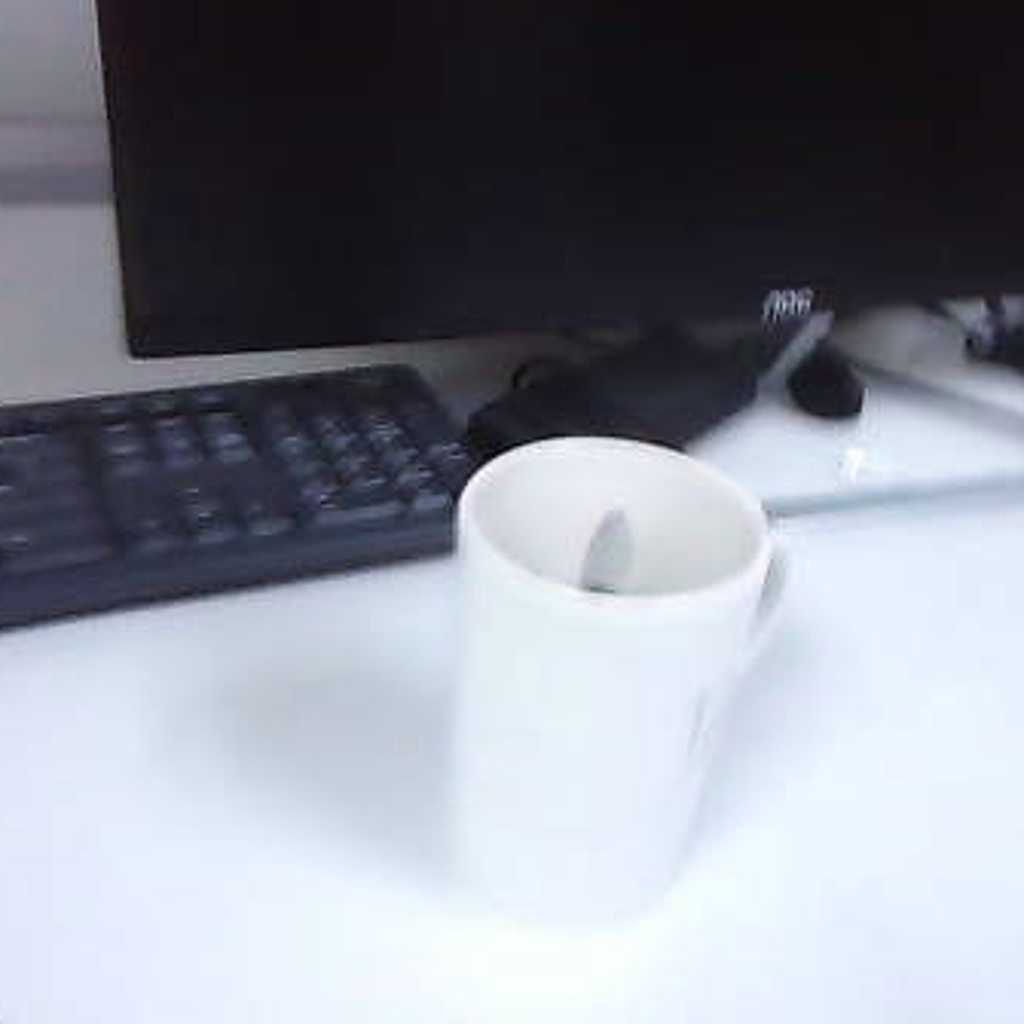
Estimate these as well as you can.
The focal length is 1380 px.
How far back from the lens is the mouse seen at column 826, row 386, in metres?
Around 0.726 metres.
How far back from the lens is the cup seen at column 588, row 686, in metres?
Around 0.353 metres.
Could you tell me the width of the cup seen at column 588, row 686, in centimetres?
Best guess: 7.5 centimetres.
